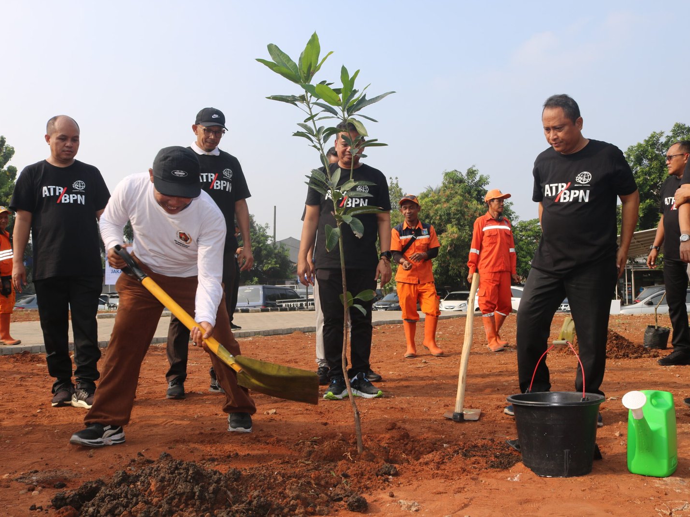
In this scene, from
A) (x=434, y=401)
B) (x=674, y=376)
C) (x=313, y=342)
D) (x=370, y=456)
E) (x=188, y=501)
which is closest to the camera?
(x=188, y=501)

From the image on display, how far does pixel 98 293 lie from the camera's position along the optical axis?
16.7 feet

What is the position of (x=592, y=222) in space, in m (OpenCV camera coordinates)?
(1.63, -0.24, 4.16)

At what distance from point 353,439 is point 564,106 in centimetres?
250

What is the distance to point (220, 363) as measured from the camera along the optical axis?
3805 millimetres

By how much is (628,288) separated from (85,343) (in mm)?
37197

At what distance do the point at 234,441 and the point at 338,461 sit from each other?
743 millimetres

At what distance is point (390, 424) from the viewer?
4006mm

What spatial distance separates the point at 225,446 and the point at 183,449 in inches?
9.2

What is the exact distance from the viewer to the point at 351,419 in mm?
4324

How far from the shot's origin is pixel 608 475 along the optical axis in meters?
3.11

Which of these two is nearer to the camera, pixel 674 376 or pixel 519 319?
pixel 519 319

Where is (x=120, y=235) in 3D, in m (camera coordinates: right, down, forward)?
(-1.36, -0.14, 3.86)

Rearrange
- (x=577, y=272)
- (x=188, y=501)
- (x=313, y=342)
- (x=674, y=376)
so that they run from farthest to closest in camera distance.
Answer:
1. (x=313, y=342)
2. (x=674, y=376)
3. (x=577, y=272)
4. (x=188, y=501)

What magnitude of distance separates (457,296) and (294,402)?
21.2 m

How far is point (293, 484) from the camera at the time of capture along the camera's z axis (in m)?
2.89

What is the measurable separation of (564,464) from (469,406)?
1.73 metres

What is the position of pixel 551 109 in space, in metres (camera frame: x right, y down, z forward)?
(1.35, -0.98, 4.14)

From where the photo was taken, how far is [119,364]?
370 cm

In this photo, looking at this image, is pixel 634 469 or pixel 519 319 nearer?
pixel 634 469

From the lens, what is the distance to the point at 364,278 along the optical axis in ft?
17.5

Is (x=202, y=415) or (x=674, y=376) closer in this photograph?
(x=202, y=415)

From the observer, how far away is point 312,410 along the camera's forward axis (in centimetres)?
467
